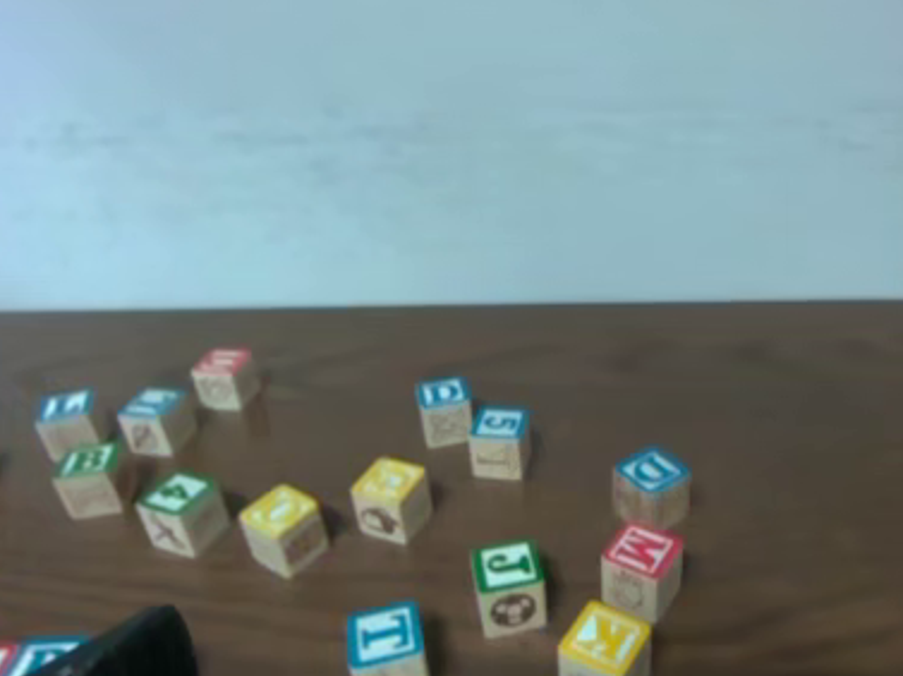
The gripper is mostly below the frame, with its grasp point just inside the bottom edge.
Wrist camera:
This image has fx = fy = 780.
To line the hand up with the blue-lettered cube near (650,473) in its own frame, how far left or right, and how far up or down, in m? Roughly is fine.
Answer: Right: 0.04 metres, down: 0.14 metres.
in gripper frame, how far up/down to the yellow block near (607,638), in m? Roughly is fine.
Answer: Down: 0.16 metres.
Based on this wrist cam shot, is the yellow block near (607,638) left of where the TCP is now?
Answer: No.
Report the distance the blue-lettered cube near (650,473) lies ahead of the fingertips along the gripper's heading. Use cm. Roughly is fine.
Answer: Approximately 28 centimetres.
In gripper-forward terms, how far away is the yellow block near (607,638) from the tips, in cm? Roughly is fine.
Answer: Approximately 18 centimetres.
